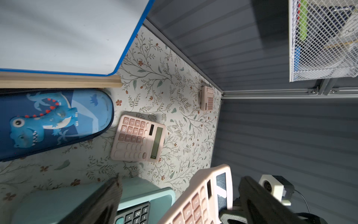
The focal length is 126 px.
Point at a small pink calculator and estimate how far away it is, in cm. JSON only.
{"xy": [207, 97], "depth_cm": 63.3}
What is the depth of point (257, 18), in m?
0.33
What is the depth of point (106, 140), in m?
0.33
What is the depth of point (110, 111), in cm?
30.4
